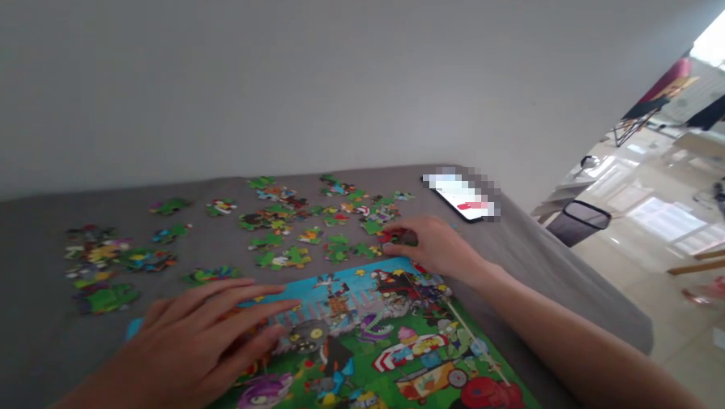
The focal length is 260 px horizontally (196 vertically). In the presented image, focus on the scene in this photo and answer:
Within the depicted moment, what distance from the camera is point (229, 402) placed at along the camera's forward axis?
0.635ft

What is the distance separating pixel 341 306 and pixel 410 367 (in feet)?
0.34

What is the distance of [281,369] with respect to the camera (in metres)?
0.21

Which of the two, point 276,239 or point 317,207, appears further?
point 317,207

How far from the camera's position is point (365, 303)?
0.27 metres

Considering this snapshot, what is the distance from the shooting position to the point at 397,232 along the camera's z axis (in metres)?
0.33

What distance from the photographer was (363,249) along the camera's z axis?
341mm

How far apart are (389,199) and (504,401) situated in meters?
0.36

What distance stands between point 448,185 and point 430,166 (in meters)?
0.09

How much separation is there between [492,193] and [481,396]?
0.40 meters

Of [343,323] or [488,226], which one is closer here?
[343,323]

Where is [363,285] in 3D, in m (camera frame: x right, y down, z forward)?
(0.001, 0.124, 0.291)

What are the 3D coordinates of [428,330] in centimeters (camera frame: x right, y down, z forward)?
(6.6, 17.4, 24.1)

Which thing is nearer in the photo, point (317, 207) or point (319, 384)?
point (319, 384)

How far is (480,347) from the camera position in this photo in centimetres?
22.2

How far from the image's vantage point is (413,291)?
0.28m

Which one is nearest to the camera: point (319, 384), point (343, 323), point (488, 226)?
point (319, 384)

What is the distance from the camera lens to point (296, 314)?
0.845ft

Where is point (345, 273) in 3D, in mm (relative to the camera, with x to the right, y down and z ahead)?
(-20, 109, 305)

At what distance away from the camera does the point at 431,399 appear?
0.607ft

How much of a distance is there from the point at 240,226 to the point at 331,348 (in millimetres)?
225

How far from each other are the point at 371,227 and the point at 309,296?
5.85 inches

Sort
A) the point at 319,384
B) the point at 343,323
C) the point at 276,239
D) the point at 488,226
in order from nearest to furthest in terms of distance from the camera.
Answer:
the point at 319,384 < the point at 343,323 < the point at 276,239 < the point at 488,226
